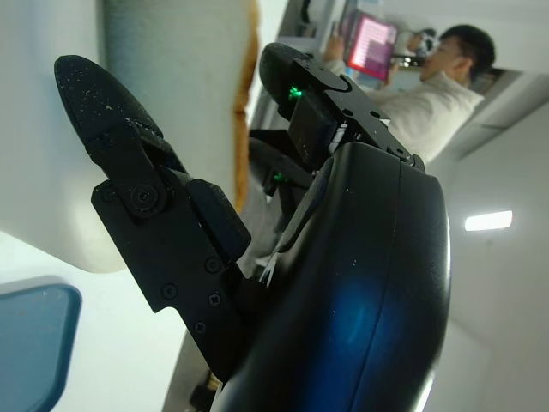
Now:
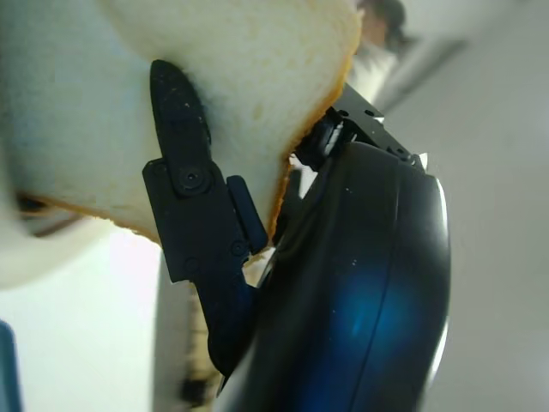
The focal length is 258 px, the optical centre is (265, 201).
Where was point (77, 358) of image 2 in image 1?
[121, 339]
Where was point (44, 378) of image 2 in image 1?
[91, 349]
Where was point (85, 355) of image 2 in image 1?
[127, 339]
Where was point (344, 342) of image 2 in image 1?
on the gripper
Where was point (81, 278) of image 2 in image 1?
hidden
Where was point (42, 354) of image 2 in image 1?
[95, 329]
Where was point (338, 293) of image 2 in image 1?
on the gripper
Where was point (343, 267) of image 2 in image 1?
on the gripper
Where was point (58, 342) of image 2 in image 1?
[110, 322]
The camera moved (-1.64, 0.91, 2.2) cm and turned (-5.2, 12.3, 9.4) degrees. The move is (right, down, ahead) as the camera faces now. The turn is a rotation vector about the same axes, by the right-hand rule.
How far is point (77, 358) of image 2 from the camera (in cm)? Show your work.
Same point in image 1: (121, 339)
Lens distortion: small
With the camera's turn undone = (121, 339) rotated by (5.2, -12.3, -9.4) degrees = (75, 356)
Disparity in x = 75 - 77 = -2 px, too small to triangulate
Estimated depth ≈ 31.8 cm
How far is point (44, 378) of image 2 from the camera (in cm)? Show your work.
Same point in image 1: (91, 349)
Lens distortion: too large to triangulate
Estimated depth ≈ 27.2 cm
